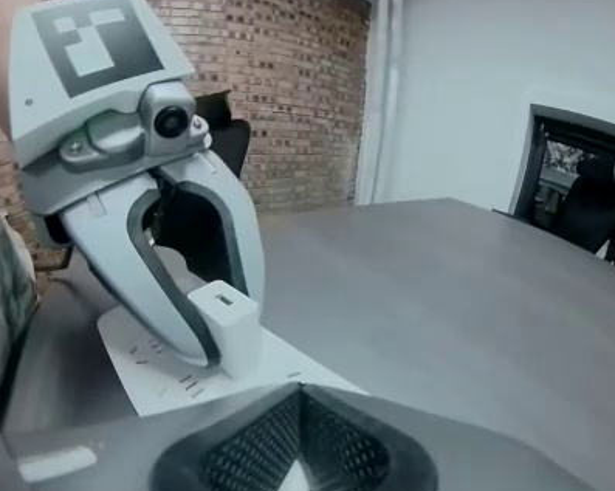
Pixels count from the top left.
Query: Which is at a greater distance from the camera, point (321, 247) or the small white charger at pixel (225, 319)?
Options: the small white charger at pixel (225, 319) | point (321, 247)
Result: point (321, 247)
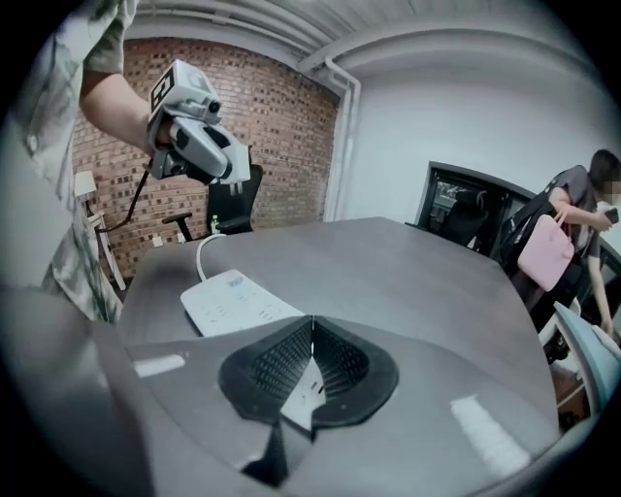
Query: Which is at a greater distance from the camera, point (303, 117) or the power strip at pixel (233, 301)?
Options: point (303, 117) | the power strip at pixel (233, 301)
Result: point (303, 117)
